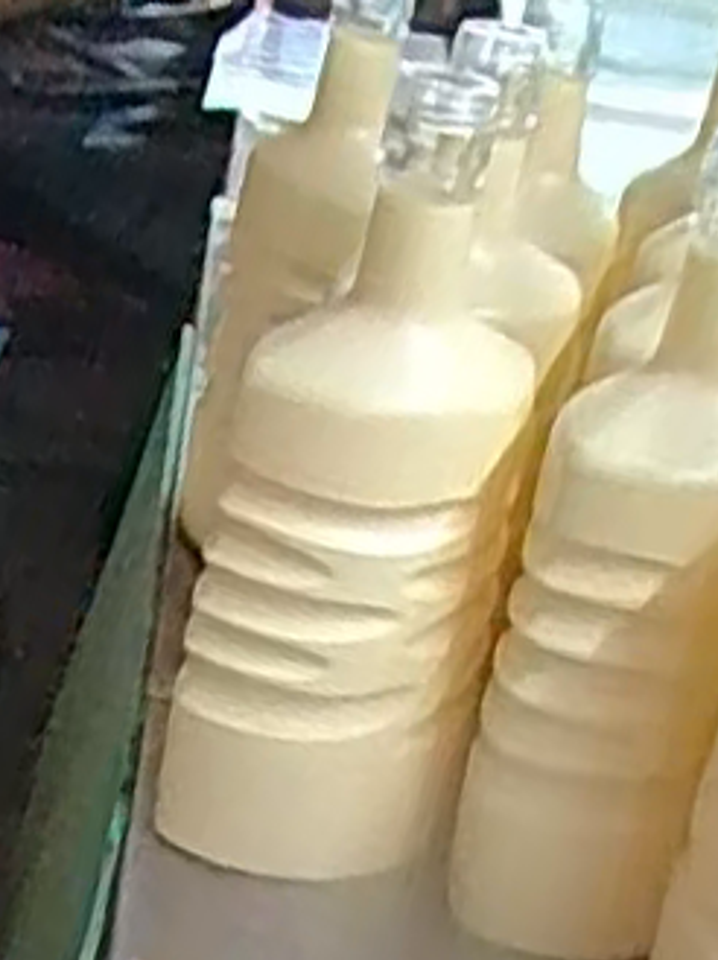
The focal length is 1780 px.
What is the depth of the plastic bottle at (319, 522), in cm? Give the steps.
Edges: (449, 67), (287, 878)
Physical size ≈ 26.3 cm
Size in pixels = √((449 - 287)² + (878 - 67)²) = 827 px
Distance = focal length · physical size / size in pixels = 1780 · 26.3 / 827 = 56.6 cm
